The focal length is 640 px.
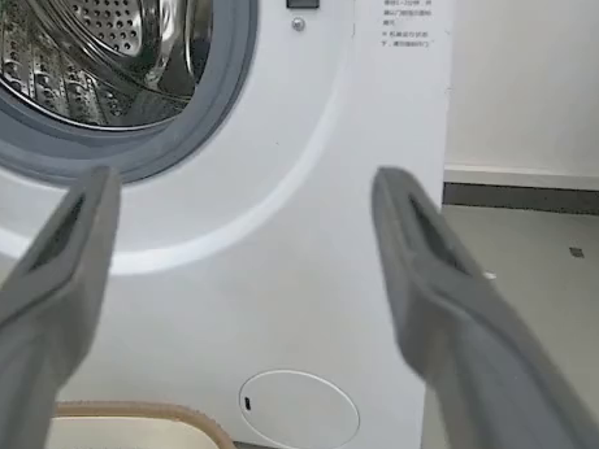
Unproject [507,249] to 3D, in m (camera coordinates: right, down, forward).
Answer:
(0.300, 0.033, 0.971)

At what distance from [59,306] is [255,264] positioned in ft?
1.47

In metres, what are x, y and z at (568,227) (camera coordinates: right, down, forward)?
(0.403, 0.001, 1.010)

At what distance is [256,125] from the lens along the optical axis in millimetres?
476

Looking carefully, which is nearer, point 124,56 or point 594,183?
point 124,56

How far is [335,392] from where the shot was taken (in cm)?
59.7

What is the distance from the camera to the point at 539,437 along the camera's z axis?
0.07 m

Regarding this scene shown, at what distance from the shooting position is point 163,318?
582mm

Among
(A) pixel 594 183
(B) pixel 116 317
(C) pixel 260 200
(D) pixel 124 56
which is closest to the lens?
(C) pixel 260 200

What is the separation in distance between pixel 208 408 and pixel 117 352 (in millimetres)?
105

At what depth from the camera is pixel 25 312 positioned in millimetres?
76

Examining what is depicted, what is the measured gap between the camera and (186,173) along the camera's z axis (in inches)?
20.13

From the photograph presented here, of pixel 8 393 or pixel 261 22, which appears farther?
pixel 261 22

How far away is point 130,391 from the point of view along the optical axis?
2.131 ft

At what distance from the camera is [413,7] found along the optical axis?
38.8 centimetres

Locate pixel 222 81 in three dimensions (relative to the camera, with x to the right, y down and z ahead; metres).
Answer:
(-0.056, -0.106, 0.458)

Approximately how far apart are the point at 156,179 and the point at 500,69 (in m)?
0.59

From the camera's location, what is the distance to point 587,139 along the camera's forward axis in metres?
0.95

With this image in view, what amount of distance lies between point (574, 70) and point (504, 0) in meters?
0.14

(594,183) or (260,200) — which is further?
(594,183)

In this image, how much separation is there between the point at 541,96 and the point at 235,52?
620mm

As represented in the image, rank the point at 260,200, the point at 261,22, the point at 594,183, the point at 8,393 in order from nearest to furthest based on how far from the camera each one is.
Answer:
the point at 8,393 → the point at 261,22 → the point at 260,200 → the point at 594,183

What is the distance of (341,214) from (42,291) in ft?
1.35
